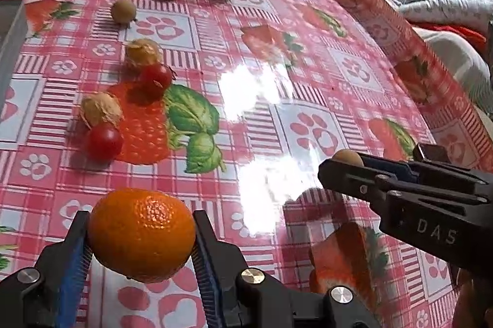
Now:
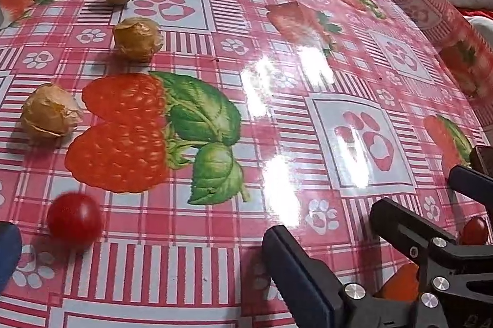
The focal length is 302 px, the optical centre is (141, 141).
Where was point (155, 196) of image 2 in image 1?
[161, 167]
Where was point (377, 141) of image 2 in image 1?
[324, 135]
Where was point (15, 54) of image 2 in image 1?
[43, 61]
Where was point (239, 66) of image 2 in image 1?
[218, 78]
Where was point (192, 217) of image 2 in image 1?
[187, 181]
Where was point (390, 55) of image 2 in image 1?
[344, 69]
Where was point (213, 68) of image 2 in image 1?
[198, 79]
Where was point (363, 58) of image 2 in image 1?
[319, 72]
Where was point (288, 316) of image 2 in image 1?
[257, 249]
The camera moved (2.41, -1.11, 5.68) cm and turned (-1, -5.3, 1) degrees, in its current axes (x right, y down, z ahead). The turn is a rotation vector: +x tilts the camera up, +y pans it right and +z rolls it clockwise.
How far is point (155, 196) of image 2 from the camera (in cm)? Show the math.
In image 1: (161, 167)
Lens distortion: small
Corrected for the turn = (161, 167) rotated by (1, 5.3, -1) degrees = (190, 161)
Parallax in x = 190 − 155 = 35 px
Pixels from centre = 190 − 141 = 49 px
Depth = (focal length × move right − pixels from centre × move ahead) / parallax = (302 × 2.41 − 49 × 5.68) / 35 = (727.82 − 278.32) / 35 = 449.5 / 35 = 12.8 cm
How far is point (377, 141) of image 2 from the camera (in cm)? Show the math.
In image 1: (324, 135)
Lens distortion: too large to triangulate
Estimated depth ≈ 14.8 cm
